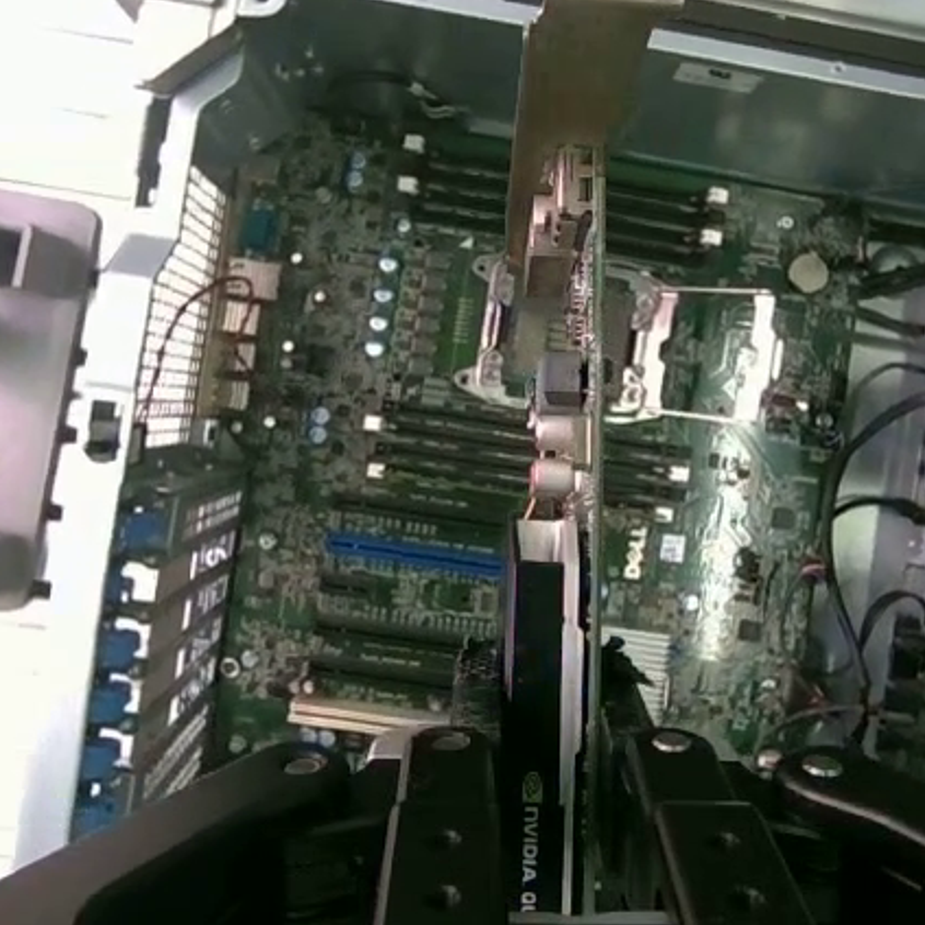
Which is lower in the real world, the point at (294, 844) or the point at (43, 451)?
The point at (43, 451)
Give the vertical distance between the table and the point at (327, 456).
About 1.6 cm
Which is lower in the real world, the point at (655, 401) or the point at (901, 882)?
The point at (655, 401)
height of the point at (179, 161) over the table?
About 15.3 cm
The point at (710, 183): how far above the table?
About 2.0 cm
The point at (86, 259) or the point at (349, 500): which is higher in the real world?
The point at (349, 500)
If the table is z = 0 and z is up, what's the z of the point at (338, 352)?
About 1.6 cm
